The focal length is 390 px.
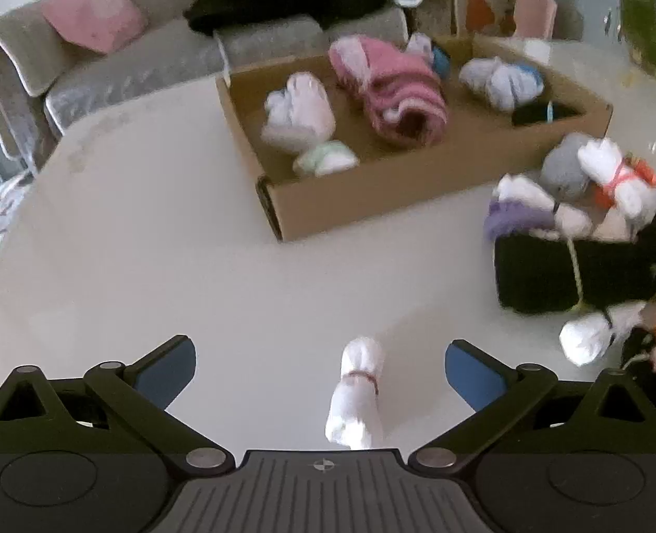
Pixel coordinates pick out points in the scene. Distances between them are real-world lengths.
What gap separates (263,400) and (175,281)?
0.10 meters

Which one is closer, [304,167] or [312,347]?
[312,347]

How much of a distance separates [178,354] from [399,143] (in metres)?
0.25

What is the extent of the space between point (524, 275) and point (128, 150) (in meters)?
0.39

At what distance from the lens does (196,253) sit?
25.2 centimetres

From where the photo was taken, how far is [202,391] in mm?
183

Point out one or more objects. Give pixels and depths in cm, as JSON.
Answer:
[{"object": "pale table", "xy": [142, 264], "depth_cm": 25.0}, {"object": "shallow cardboard box", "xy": [376, 201], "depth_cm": 24.6}, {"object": "pink striped roll", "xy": [392, 94], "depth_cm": 28.1}]

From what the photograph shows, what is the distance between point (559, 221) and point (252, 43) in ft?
3.38

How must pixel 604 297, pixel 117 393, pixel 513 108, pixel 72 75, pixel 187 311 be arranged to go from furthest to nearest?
pixel 72 75
pixel 513 108
pixel 187 311
pixel 604 297
pixel 117 393

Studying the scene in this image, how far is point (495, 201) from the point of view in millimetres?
225

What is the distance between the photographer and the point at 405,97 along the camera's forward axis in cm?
27.3

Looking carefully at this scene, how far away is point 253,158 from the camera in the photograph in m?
0.23

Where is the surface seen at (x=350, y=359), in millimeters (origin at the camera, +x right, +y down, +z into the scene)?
(10, 41, 171)

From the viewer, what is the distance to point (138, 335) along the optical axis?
21.0 cm

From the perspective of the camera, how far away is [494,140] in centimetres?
23.8

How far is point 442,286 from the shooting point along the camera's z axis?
0.21 m

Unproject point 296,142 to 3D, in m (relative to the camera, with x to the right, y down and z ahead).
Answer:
(-0.022, -0.089, 0.271)

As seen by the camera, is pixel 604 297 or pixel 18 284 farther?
pixel 18 284
